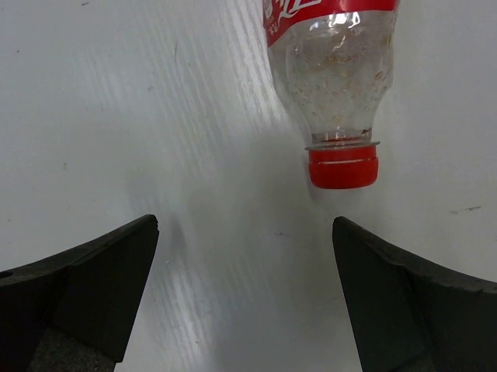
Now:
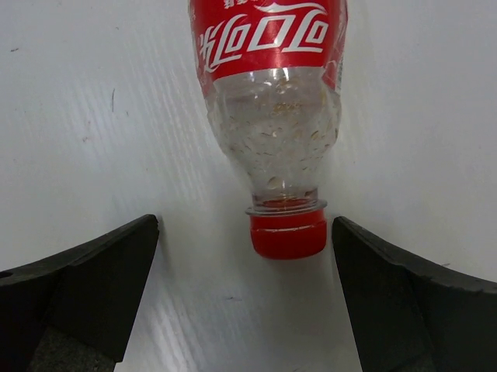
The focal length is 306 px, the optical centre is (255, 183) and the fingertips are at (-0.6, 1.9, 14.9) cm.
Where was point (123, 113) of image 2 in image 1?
[185, 65]
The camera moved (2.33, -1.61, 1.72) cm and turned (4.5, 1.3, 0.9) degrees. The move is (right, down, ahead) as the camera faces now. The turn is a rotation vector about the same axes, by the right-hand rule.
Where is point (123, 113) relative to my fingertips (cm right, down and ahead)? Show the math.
Match in image 1: (185, 65)
Lens distortion: small
Corrected for the turn = (185, 65) rotated by (-4.5, -1.3, -0.9) degrees = (178, 92)
Disparity in x = 178 - 123 = 55 px
Pixels from centre = 178 - 255 = -77 px
Depth = (focal length × move right - pixels from centre × move ahead) / disparity = (306 × 2.33 - (-77) × 1.72) / 55 = (712.98 - (-132.44)) / 55 = 845.42 / 55 = 15.4 cm
Right of the camera = (x - centre x) × depth / focal length = (123 - 255) × 15.4 / 306 = -6.6 cm
Down from the camera = (y - centre y) × depth / focal length = (113 - 183) × 15.4 / 306 = -3.5 cm
Offset = (right, down, depth) - fingertips = (-6.6, -3.5, 15.4) - (-0.6, 1.9, 14.9) = (-6.0, -5.4, 0.5) cm
Is that point where the fingertips would close? no
